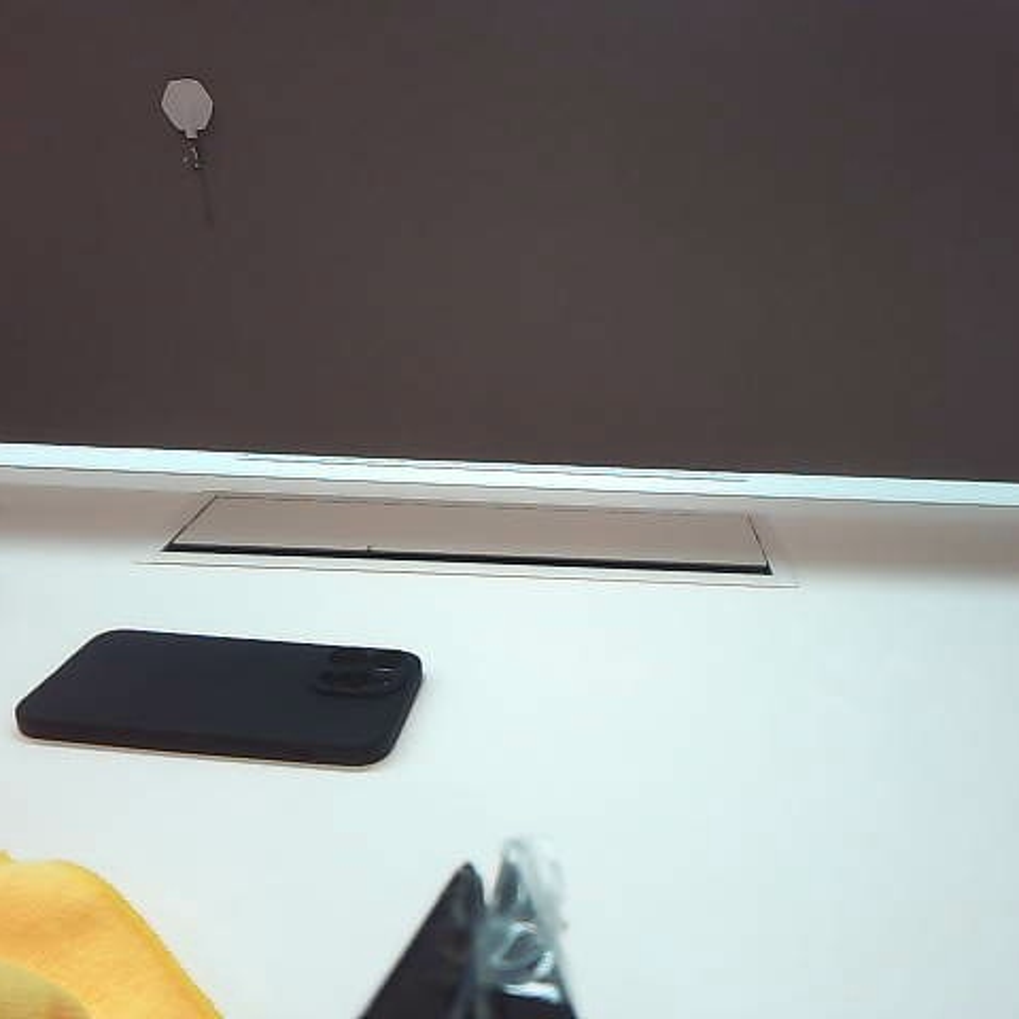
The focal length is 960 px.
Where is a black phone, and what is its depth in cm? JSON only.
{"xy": [139, 688], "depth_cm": 43.6}
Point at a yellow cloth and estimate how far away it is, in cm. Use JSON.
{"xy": [3, 939], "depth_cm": 29.3}
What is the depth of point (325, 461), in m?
0.71
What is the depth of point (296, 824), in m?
0.37
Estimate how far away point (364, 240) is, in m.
0.64
